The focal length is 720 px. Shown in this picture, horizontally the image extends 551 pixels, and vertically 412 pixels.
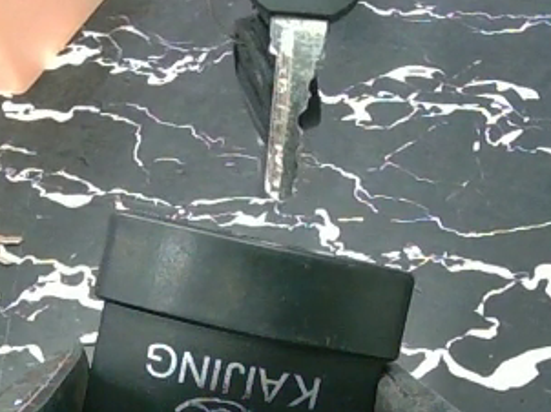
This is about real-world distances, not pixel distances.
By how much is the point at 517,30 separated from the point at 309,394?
0.34m

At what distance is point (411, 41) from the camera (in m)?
0.42

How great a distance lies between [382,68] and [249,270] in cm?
30.6

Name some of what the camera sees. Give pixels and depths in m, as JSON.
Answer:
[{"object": "key", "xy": [289, 99], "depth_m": 0.146}, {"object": "black padlock", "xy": [247, 381], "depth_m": 0.120}]

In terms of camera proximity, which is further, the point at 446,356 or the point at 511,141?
the point at 511,141

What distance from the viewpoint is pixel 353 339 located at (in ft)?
0.40

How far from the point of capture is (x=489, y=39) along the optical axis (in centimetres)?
41.0

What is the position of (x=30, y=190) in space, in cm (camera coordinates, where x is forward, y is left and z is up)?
(38.5, 13.3, 0.8)

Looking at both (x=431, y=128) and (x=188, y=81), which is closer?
(x=431, y=128)

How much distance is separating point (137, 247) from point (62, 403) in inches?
1.16

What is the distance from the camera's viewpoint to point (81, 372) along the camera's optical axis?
5.04 inches

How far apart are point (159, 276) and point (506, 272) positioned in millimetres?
220

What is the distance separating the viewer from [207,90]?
0.42m

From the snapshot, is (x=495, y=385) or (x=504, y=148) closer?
(x=495, y=385)

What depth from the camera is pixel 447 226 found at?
0.33 m

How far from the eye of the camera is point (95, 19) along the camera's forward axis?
1.596 feet

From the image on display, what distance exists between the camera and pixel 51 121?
422 mm

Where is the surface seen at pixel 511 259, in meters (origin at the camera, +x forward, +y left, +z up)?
(0.310, -0.100, -0.023)
